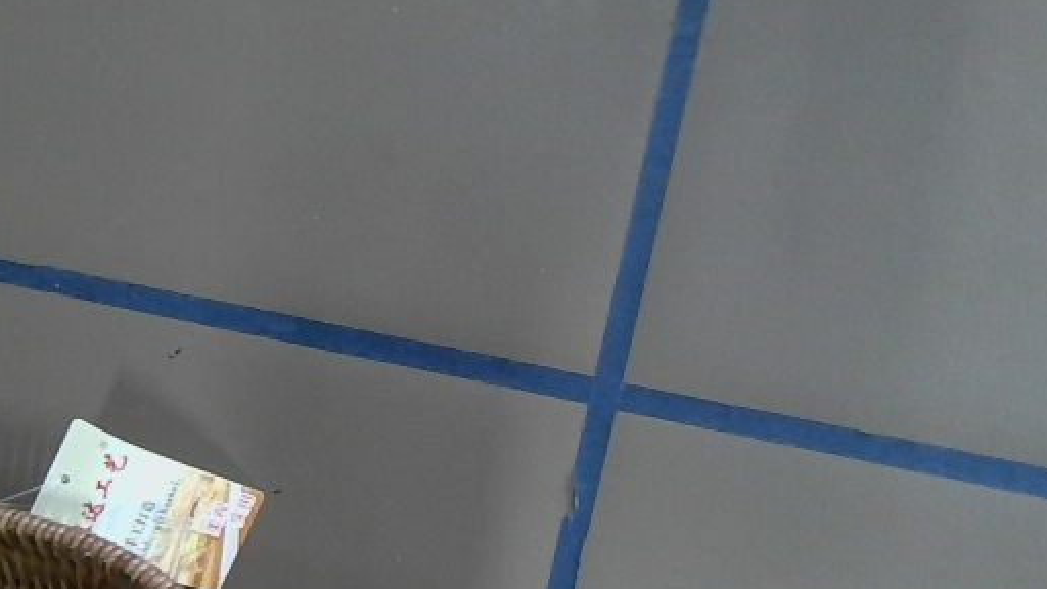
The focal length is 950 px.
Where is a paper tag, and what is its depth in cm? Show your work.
Location: (168, 512)
Endpoints: (53, 461), (239, 545)
Apparent size = √((239 - 53)² + (545 - 461)²) = 204 px
Physical size ≈ 7.1 cm
Distance from the camera = focal length · physical size / apparent size = 950 · 7.1 / 204 = 33.1 cm
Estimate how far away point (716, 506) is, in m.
0.330
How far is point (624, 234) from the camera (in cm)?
33.4
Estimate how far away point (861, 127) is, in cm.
32.3
